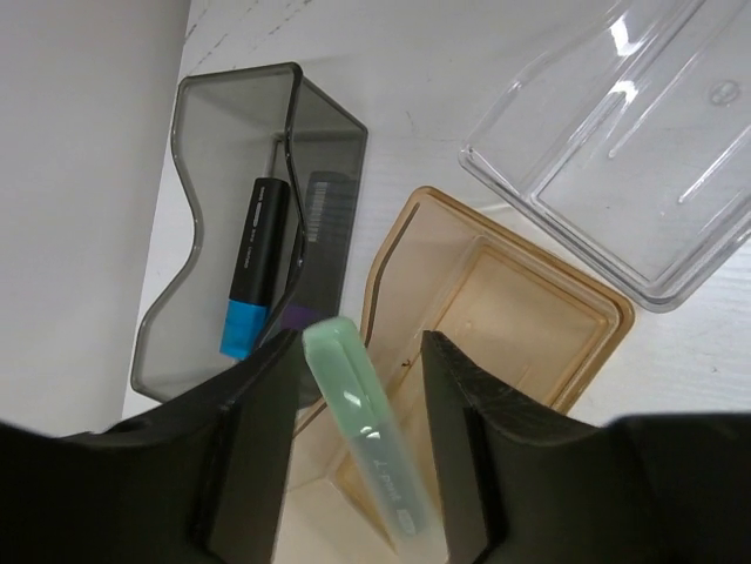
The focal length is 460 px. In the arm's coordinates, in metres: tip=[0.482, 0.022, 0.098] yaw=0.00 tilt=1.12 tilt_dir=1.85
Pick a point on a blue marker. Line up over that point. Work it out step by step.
Blue marker: at (251, 293)
Where the gripper would land: (447, 345)
Gap right in the image ≈ -0.110 m
Gap up in the image ≈ 0.032 m
Image right, in the arm's axes = (cos(yaw), sin(yaw)) = (cos(0.00), sin(0.00)) = (1.000, 0.000)
Image up, in the arm's axes = (-sin(yaw), cos(yaw)) = (0.000, 1.000)
Move = gap right × image right + gap up × image up = -0.110 × (1.000, 0.000) + 0.032 × (0.000, 1.000) = (-0.110, 0.032) m
Target = tip + move = (0.482, 0.022) + (-0.110, 0.032) = (0.372, 0.054) m
Length of the move = √((-0.110)² + 0.032²) = 0.115 m
Lined up to begin with (within 0.02 m)? 0.115 ≥ 0.02, so no
